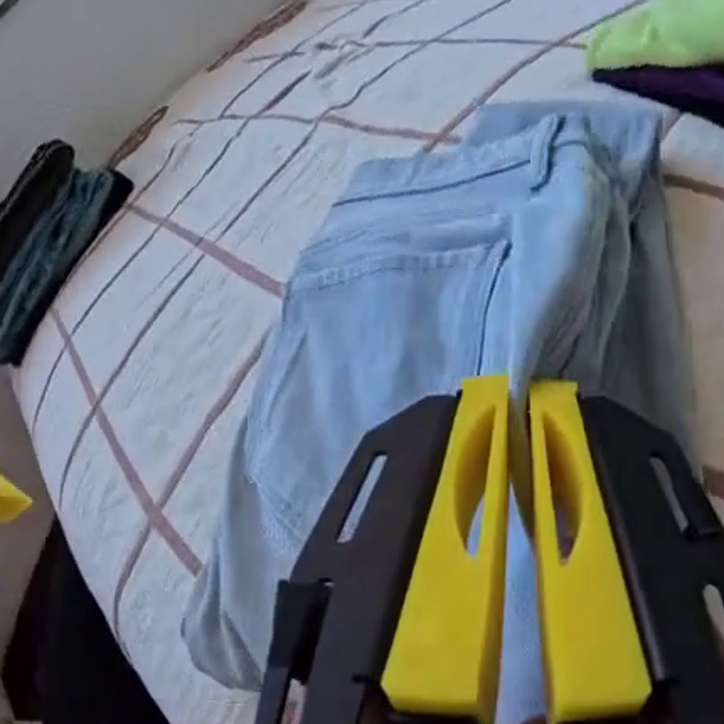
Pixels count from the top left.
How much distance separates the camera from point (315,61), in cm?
That's 63.0 cm.
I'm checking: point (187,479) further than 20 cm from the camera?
Yes
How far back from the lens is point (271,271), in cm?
Estimated at 38.0 cm.
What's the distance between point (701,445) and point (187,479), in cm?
30.8 cm
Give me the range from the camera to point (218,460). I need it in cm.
Maybe 30.6 cm.
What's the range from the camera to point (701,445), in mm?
I'd estimate 166 mm.
